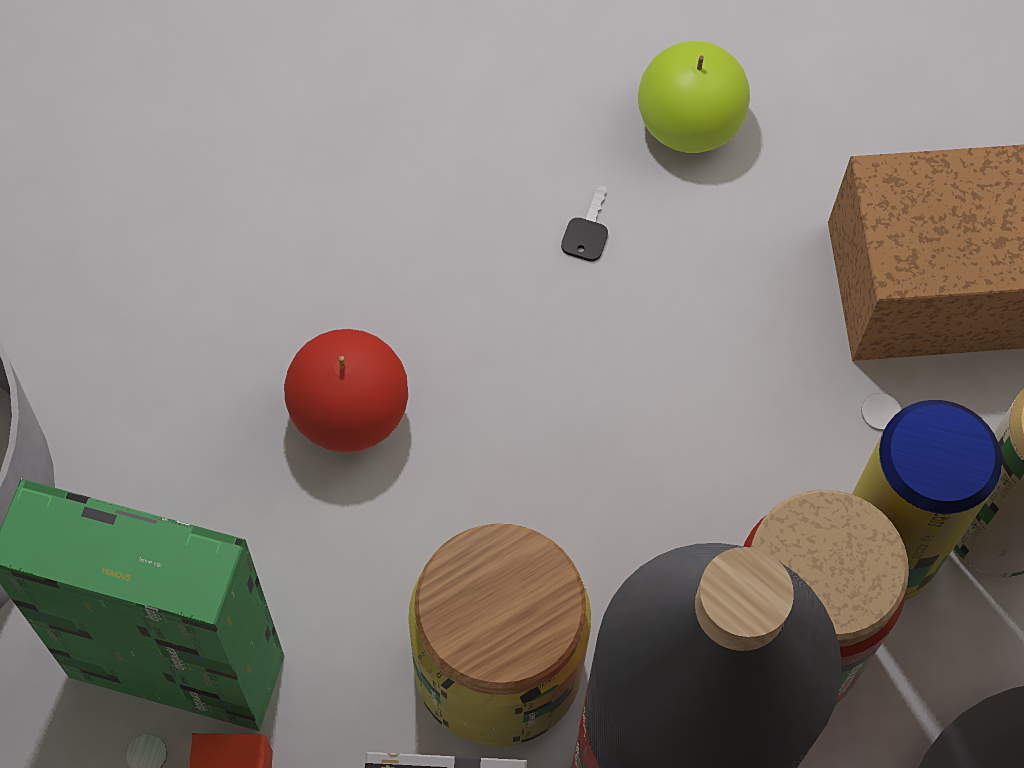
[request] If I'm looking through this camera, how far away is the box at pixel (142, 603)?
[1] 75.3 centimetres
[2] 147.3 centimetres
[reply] 1
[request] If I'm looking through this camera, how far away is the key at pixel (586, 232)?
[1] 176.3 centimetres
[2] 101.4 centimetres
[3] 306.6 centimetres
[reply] 2
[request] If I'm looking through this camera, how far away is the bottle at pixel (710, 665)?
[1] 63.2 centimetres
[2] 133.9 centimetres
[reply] 1
